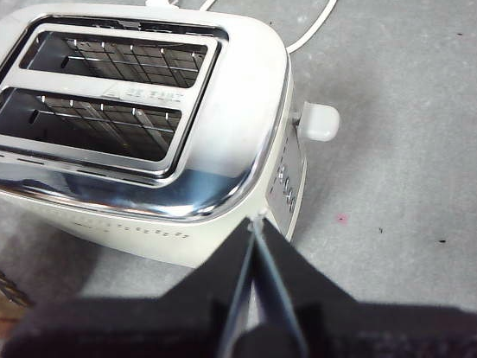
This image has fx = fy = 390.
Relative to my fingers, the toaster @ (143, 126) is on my left.
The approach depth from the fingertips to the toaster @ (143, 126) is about 153 millimetres.
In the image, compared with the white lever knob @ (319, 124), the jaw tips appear lower.
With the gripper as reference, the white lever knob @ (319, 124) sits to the right.
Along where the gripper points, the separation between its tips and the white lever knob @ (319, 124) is 151 millimetres.
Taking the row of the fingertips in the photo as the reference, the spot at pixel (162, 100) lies above it.
